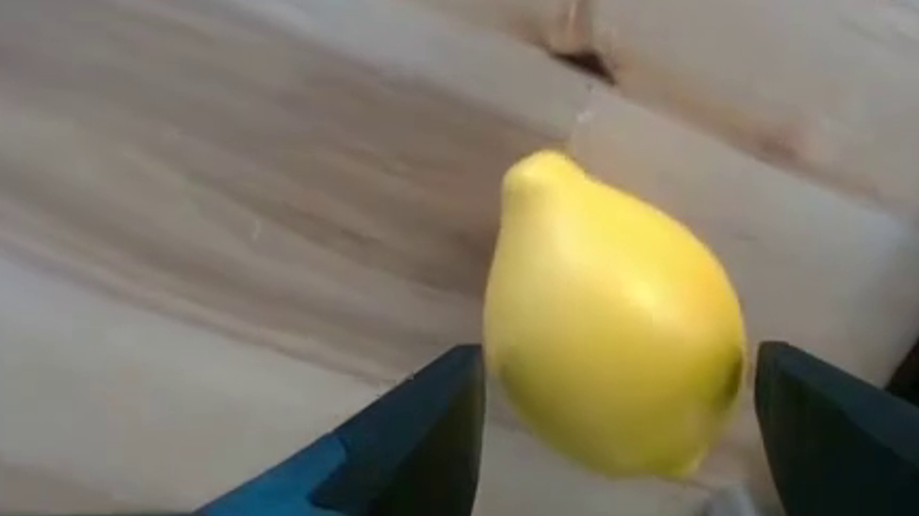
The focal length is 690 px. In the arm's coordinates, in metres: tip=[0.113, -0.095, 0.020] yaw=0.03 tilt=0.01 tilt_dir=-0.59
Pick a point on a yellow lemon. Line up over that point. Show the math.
Yellow lemon: pixel (615, 318)
Spot straight below the gripper: (622, 372)
Offset right in the picture ≈ -0.001 m
Offset up in the picture ≈ 0.009 m
Picture right, in the arm's axes = (cos(yaw), sin(yaw)) = (cos(0.03), sin(0.03)) = (1.000, 0.030)
Picture up, in the arm's axes = (-sin(yaw), cos(yaw)) = (-0.030, 1.000)
Move = offset right · picture right + offset up · picture up = -0.001 · (1.000, 0.030) + 0.009 · (-0.030, 1.000) = (-0.001, 0.009) m
Goal = tip + move = (0.113, -0.095) + (-0.001, 0.009) = (0.112, -0.086) m
Distance to move = √((-0.001)² + 0.009²) = 0.009 m
Already lined up (within 0.02 m)? 0.009 < 0.02, so yes
